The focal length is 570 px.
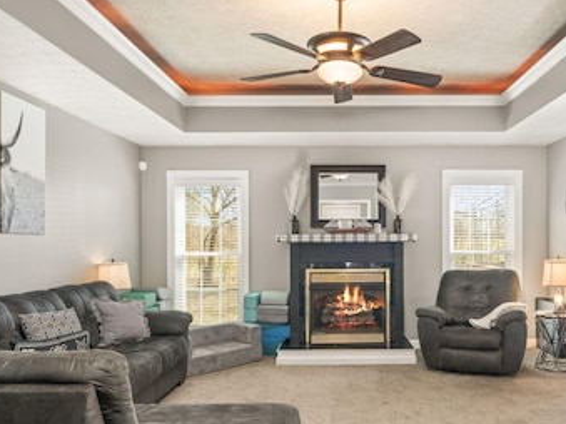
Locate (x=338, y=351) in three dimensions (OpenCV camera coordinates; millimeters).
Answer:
(609, 1520, 6122)

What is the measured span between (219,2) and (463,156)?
156 inches

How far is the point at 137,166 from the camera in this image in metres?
7.20

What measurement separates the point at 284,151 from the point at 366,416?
12.2ft

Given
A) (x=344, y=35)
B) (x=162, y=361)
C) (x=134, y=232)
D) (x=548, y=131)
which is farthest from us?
(x=134, y=232)

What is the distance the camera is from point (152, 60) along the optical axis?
5365 mm

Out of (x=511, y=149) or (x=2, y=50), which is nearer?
(x=2, y=50)

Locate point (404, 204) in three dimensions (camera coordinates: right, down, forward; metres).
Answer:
(1.48, -0.09, 6.75)

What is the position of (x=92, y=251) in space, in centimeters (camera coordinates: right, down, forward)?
(-186, 40, 594)

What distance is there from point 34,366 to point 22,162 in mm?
3153

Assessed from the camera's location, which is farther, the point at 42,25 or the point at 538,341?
the point at 538,341

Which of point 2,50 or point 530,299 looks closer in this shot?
point 2,50

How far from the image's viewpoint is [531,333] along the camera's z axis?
22.0 ft

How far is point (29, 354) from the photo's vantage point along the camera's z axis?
6.75 ft

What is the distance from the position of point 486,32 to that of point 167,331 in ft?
12.1

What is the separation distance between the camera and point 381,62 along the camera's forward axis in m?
5.23

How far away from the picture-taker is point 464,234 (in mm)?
6842

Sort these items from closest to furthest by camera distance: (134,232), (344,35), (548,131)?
(344,35) < (548,131) < (134,232)

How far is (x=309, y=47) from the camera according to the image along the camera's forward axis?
366cm

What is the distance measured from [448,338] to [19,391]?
168 inches

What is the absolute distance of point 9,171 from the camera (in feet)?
15.1

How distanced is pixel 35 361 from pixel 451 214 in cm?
565

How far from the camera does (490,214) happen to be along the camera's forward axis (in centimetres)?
683
